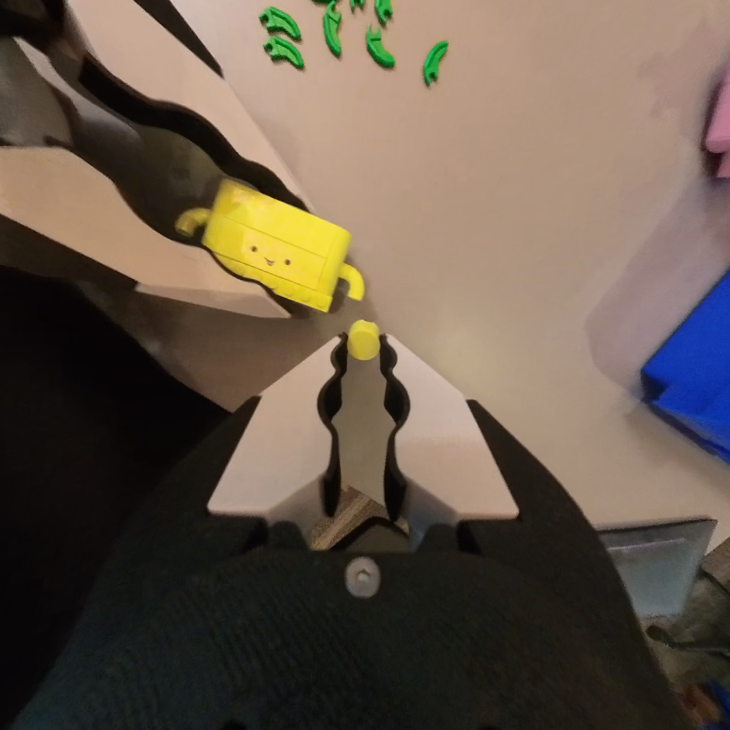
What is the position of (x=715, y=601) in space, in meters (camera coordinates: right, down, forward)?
(1.530, 1.030, 1.336)

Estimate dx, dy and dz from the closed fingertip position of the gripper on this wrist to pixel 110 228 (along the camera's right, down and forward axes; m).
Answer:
(-0.079, -0.028, -0.057)

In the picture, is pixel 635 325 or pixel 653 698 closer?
pixel 653 698

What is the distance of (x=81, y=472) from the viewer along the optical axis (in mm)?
150

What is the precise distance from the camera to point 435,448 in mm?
78

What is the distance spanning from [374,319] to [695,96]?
220 millimetres

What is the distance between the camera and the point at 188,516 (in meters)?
0.062

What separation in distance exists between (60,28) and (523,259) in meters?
0.217

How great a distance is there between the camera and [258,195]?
137mm

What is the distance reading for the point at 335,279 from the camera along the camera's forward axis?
0.151m

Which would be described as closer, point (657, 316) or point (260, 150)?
point (260, 150)

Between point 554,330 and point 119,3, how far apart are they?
0.814 feet

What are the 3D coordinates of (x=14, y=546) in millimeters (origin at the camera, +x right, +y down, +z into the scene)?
(-138, 71, 120)

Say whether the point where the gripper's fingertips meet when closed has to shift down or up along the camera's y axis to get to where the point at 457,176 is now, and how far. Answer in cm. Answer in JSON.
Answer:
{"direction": "up", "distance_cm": 9.3}

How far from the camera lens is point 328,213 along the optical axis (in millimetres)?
174

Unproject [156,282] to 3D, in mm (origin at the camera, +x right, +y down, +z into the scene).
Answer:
(-72, -28, 105)

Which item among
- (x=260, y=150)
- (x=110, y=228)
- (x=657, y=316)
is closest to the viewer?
(x=110, y=228)

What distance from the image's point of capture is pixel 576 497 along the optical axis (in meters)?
0.255

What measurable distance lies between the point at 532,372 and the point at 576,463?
0.093 m

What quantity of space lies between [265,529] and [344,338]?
0.273 feet

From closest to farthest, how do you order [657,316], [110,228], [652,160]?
[110,228], [652,160], [657,316]

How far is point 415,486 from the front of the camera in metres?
0.069

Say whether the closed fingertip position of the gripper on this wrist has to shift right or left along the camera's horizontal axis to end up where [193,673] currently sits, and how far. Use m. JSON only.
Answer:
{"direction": "left", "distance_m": 0.023}

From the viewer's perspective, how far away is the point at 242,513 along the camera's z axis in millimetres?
63

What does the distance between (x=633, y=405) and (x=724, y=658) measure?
7.189ft

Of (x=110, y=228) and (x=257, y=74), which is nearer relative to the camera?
(x=110, y=228)

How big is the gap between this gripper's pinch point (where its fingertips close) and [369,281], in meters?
0.051
